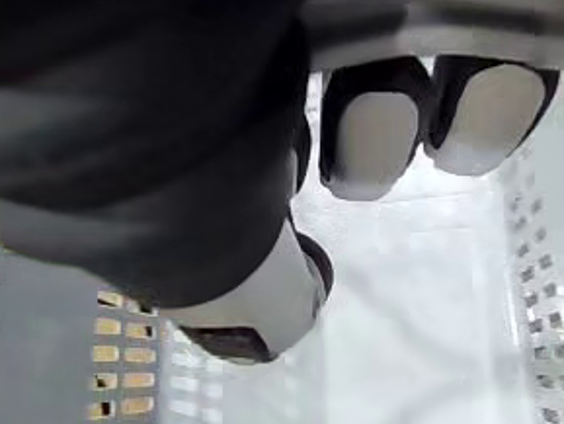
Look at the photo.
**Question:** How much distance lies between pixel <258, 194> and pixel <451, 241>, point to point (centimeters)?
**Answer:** 28.5 centimeters

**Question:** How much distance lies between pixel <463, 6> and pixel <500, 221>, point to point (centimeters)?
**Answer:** 28.6 centimeters

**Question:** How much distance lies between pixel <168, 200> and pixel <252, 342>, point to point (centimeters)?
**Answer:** 4.2 centimeters

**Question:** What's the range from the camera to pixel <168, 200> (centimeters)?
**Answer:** 6.6 centimeters

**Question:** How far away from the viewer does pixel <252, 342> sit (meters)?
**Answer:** 0.100 meters

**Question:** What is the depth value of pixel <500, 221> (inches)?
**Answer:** 13.1 inches

